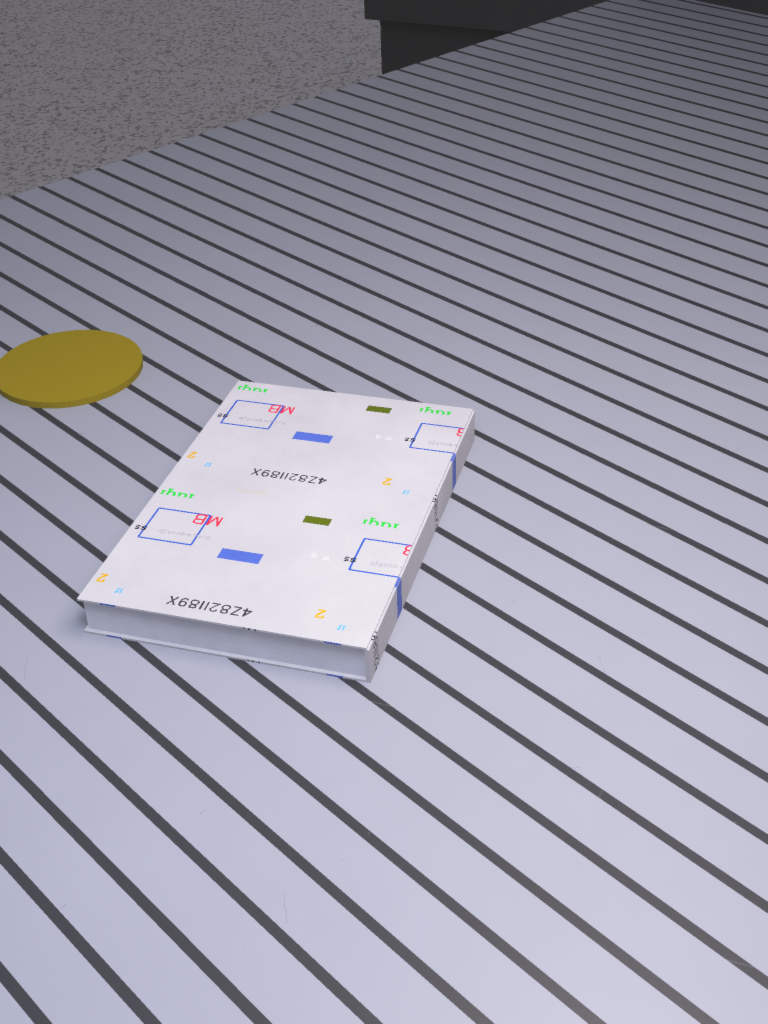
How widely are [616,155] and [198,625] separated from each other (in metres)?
0.619

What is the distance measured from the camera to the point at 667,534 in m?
0.622

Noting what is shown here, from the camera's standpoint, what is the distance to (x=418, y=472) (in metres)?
0.637

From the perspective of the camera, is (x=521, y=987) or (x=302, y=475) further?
(x=302, y=475)

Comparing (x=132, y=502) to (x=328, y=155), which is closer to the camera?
(x=132, y=502)

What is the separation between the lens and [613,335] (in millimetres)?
783

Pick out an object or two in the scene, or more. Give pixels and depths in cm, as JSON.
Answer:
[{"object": "coaster", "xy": [69, 369], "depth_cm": 76.2}]

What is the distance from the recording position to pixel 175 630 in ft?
1.849

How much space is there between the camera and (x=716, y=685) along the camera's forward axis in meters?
0.538

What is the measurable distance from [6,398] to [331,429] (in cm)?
20.2

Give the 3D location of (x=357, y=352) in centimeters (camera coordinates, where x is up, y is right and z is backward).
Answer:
(9.4, -1.6, -77.6)

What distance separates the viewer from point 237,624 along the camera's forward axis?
549 millimetres

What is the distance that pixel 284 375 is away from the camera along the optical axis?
0.757 metres

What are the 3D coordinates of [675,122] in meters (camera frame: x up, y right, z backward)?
(0.317, 0.238, -1.073)

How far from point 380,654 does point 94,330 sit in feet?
1.134

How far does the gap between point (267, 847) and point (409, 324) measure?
40.6 cm

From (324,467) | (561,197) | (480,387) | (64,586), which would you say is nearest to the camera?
(64,586)

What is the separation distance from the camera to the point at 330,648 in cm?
54.4
